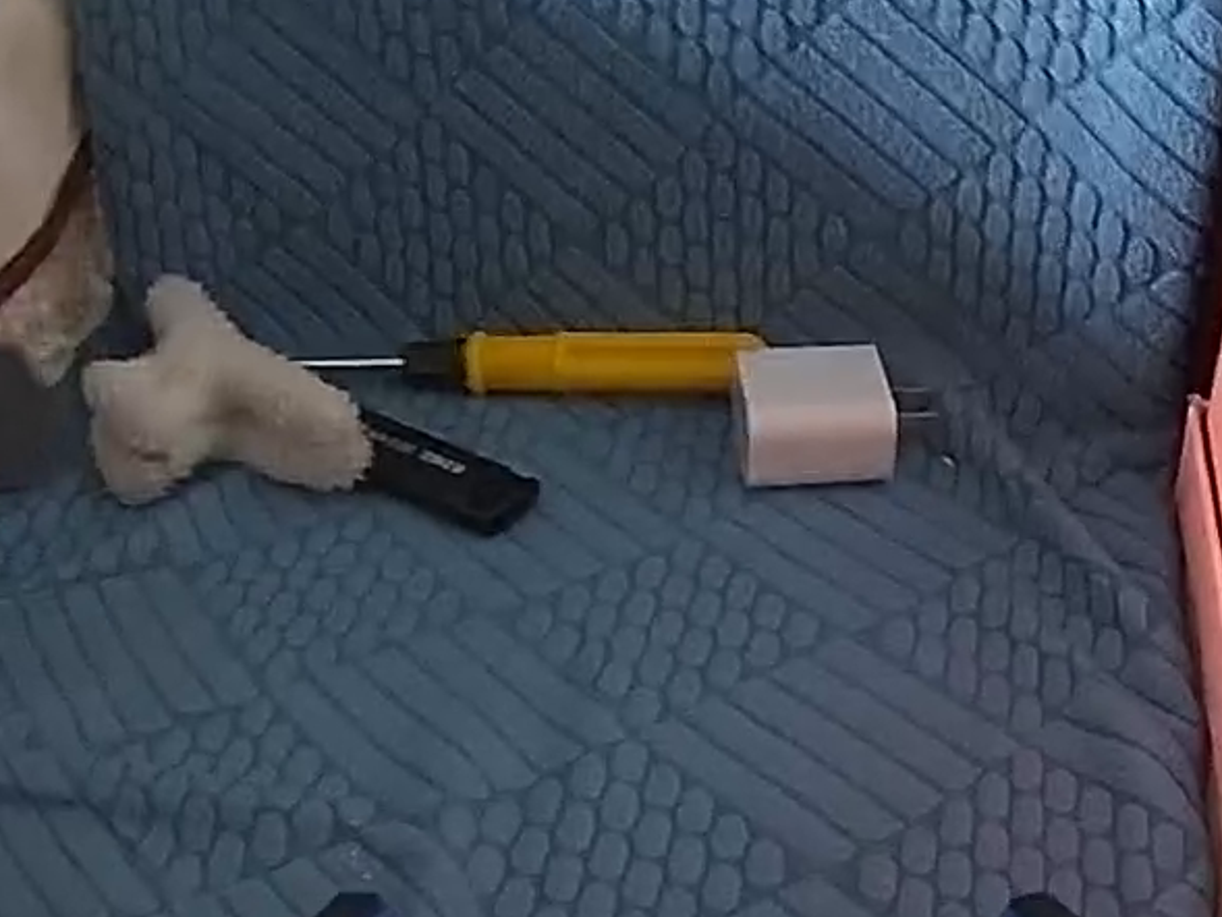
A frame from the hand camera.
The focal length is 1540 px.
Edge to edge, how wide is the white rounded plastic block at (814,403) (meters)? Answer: 0.046 m
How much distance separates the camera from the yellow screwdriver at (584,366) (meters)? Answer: 0.471 m
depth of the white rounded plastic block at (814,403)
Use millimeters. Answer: 433 mm
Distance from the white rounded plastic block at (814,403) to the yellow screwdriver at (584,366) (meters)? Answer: 0.079 m
